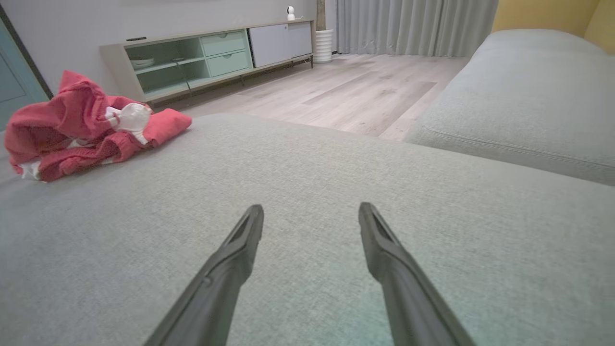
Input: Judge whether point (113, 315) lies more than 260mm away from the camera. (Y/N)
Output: N
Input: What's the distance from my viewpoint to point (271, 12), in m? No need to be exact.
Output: 2.48m
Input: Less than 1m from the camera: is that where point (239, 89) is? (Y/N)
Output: N
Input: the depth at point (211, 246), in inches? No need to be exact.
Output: 7in
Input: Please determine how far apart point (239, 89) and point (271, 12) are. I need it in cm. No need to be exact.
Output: 100cm
